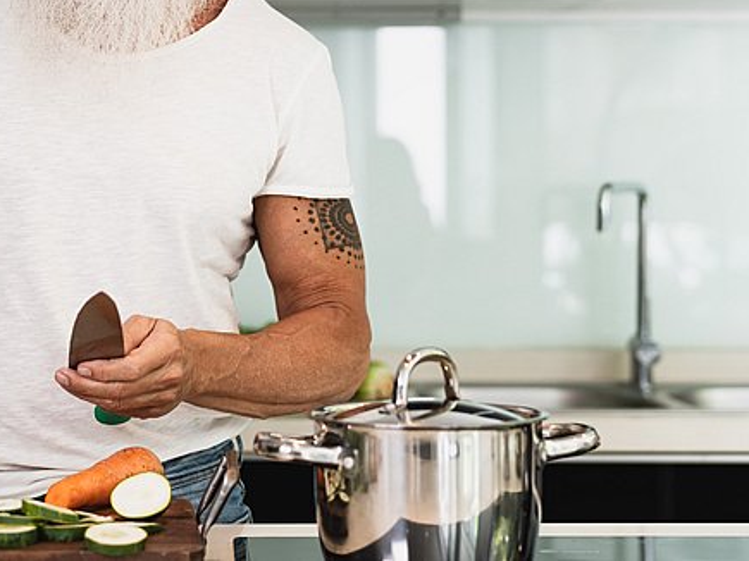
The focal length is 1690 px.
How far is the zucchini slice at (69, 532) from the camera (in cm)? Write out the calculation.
Edge pixels: (38, 529), (92, 524)
Real span ≈ 4.3 cm
Apparent span = sqrt((92 - 38)^2 + (529 - 524)^2) = 54 px
Distance from the camera = focal length * real span / apparent span = 1690 * 4.3 / 54 = 134.6 cm
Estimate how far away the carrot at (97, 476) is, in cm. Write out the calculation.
Edge pixels: (51, 505), (154, 453)
Real span ≈ 10.0 cm
Apparent span = sqrt((154 - 51)^2 + (505 - 453)^2) = 115 px
Distance from the camera = focal length * real span / apparent span = 1690 * 10.0 / 115 = 147.0 cm
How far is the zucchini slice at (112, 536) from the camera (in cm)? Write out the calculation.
Edge pixels: (84, 538), (147, 538)
Real span ≈ 4.9 cm
Apparent span = 147 - 84 = 63 px
Distance from the camera = focal length * real span / apparent span = 1690 * 4.9 / 63 = 131.4 cm
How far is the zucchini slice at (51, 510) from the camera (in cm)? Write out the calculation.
Edge pixels: (21, 505), (81, 517)
Real span ≈ 5.0 cm
Apparent span = sqrt((81 - 21)^2 + (517 - 505)^2) = 61 px
Distance from the camera = focal length * real span / apparent span = 1690 * 5.0 / 61 = 138.5 cm
